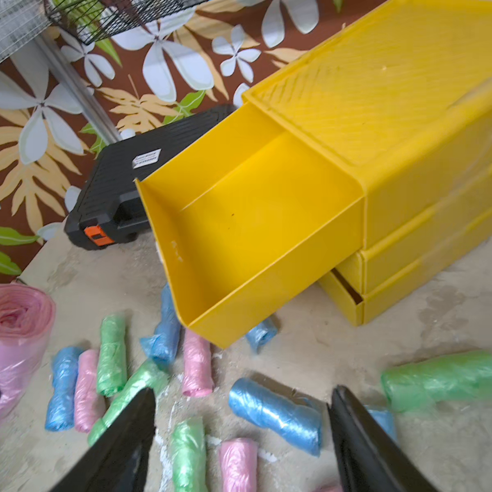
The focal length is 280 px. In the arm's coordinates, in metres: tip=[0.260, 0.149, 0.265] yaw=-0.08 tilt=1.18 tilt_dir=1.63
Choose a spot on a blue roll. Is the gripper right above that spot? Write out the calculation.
Blue roll: at (274, 415)
Going straight down, the gripper lands at: (323, 462)
Error right in the picture: about -0.040 m
Error up in the picture: about 0.035 m
Picture right, in the arm's axes = (cos(yaw), sin(yaw)) = (cos(-0.08), sin(-0.08)) = (0.997, -0.080)
Picture up, in the arm's axes = (-sin(yaw), cos(yaw)) = (0.080, 0.997)
Move = error right * picture right + error up * picture up = -0.040 * (0.997, -0.080) + 0.035 * (0.080, 0.997) = (-0.037, 0.038) m
Target = tip + move = (0.260, 0.149) + (-0.037, 0.038) = (0.223, 0.187) m
Length of the move = sqrt((-0.037)^2 + 0.038^2) = 0.053 m
Lined up (within 0.02 m)? 0.053 >= 0.02, so no
